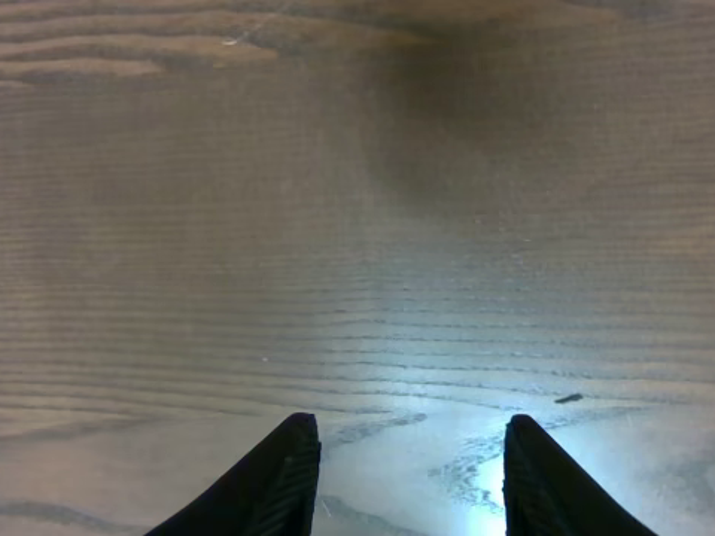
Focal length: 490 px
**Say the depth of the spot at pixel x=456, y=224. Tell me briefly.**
Maybe 22.8 cm.

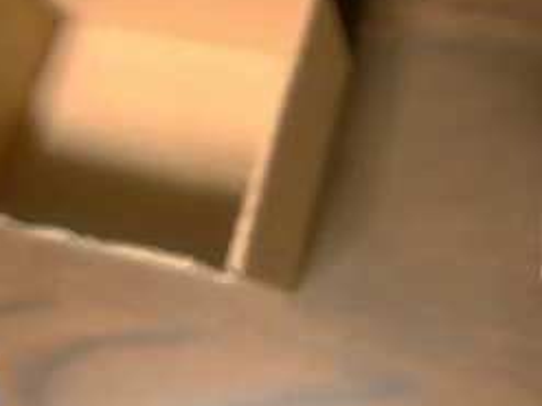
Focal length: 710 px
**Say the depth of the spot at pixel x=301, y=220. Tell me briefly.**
Maybe 36.0 cm.

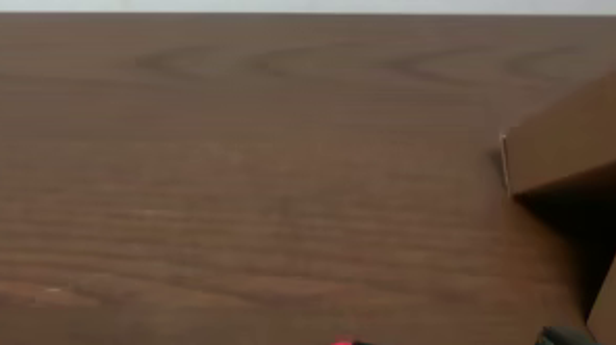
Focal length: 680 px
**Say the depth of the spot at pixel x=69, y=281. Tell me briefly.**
Maybe 32.4 cm.

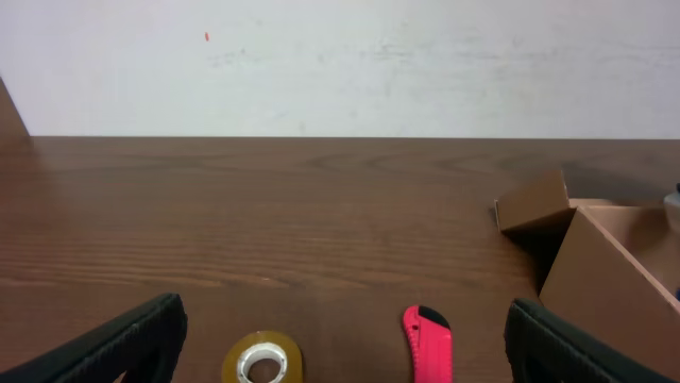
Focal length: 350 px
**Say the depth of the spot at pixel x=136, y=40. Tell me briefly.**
Maybe 51.3 cm.

